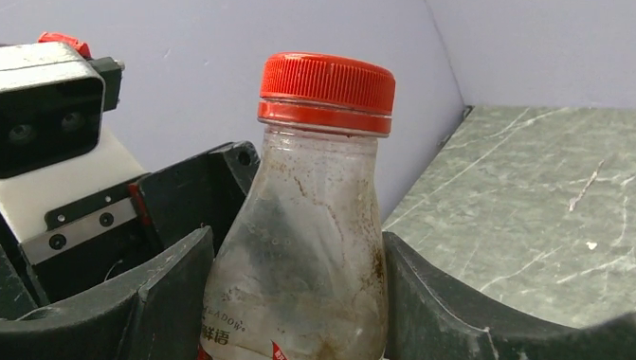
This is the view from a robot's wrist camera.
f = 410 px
Prompt: Give me the range from the camera to pixel x=229, y=135.
Response: 59.6 cm

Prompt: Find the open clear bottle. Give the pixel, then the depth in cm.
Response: This image doesn't seem to have an open clear bottle in it.

Prompt: Locate the red cap with one point.
Response: x=326, y=92

Prompt: Distance of pixel x=216, y=45 from camera < 25 cm? (Y/N)
Response: N

Prompt: Give a pixel on a bottle, and its distance along the optical axis in cm.
Response: x=310, y=246, 11.1 cm

